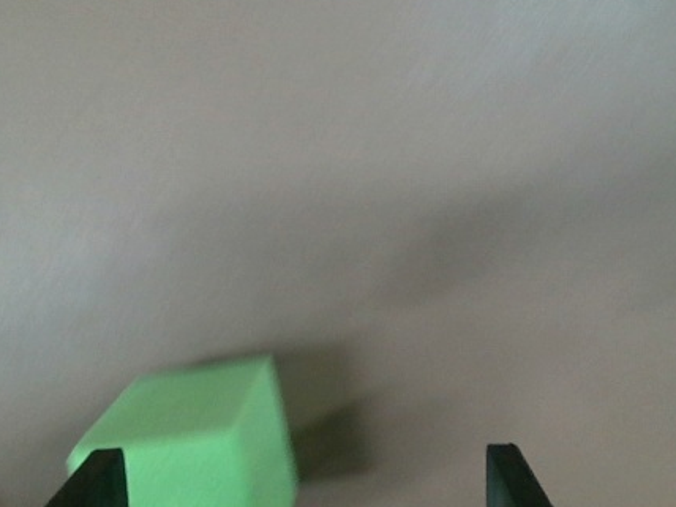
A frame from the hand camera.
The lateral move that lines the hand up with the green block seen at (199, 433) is 4.0 cm to the left.
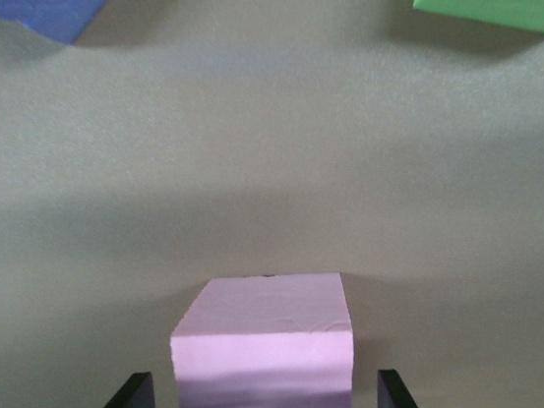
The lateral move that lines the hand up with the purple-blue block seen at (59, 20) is 7.7 cm to the left.
